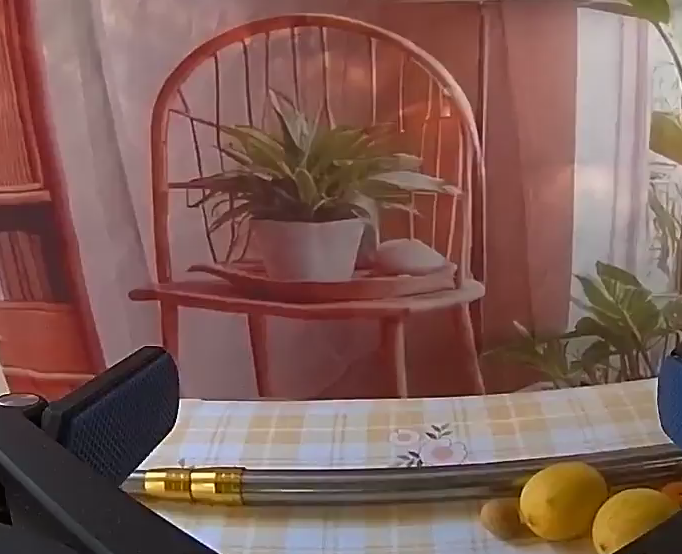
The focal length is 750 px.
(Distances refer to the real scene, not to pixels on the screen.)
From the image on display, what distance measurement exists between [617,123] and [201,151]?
19.80 inches

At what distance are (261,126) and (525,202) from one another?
33.1 cm

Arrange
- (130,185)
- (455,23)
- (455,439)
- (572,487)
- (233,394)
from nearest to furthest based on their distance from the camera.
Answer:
(572,487) < (455,439) < (455,23) < (130,185) < (233,394)

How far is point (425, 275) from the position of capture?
941mm

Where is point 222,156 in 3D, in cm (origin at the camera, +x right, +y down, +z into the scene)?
(-14.6, -14.4, 89.9)

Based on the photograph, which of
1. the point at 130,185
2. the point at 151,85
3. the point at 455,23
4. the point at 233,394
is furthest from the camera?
the point at 233,394

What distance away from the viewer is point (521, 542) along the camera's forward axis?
0.498 metres

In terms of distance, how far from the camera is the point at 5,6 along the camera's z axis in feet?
2.761

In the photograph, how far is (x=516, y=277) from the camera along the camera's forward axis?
3.069ft

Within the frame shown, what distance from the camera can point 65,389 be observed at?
1.080m

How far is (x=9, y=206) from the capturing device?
3.155 feet

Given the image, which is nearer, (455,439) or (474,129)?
(455,439)

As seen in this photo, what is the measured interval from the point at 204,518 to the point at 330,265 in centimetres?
45.7

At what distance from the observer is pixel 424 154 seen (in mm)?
871

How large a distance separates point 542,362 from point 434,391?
0.495 ft

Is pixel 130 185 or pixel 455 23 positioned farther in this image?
pixel 130 185

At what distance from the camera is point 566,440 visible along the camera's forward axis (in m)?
0.596

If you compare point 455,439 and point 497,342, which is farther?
point 497,342

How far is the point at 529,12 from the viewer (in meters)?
0.779

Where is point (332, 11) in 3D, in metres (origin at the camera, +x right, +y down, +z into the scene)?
(-0.013, -0.296, 0.805)

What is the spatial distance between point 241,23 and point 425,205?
30.9 cm

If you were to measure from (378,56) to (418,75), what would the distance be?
51 mm

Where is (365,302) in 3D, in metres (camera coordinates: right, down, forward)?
(0.031, 0.033, 0.965)
